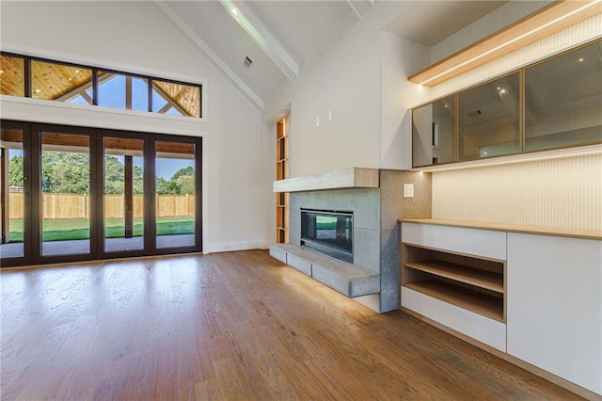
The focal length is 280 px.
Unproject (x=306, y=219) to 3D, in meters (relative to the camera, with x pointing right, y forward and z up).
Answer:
(0.08, 4.37, -0.30)

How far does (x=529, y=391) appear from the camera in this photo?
1.61m

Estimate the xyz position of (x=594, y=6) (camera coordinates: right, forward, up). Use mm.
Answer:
(1843, 1741, 1218)

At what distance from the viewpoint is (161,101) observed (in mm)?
5402

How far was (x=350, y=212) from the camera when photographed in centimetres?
327

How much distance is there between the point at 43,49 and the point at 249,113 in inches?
137

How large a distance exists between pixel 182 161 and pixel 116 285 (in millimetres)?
2775

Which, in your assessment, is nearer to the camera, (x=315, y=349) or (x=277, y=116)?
(x=315, y=349)

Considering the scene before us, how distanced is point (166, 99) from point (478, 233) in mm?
5670

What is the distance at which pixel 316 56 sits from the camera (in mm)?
3926

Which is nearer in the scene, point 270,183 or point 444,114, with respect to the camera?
point 444,114

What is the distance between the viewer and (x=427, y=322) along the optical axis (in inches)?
98.5

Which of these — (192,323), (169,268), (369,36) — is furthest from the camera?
(169,268)

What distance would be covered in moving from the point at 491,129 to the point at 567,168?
56 cm

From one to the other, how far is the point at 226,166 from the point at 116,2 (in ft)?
11.2

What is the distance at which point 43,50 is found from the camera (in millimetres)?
4531

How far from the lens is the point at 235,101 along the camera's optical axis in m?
5.89

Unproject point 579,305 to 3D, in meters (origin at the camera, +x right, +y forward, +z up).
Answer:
(1.60, 1.59, -0.60)

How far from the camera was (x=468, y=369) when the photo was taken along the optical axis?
1806mm

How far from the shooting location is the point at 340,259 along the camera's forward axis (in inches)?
135

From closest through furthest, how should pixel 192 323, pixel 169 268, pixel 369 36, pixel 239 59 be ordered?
pixel 192 323, pixel 369 36, pixel 169 268, pixel 239 59

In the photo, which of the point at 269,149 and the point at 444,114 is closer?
the point at 444,114

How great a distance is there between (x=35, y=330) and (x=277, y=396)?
88.0 inches
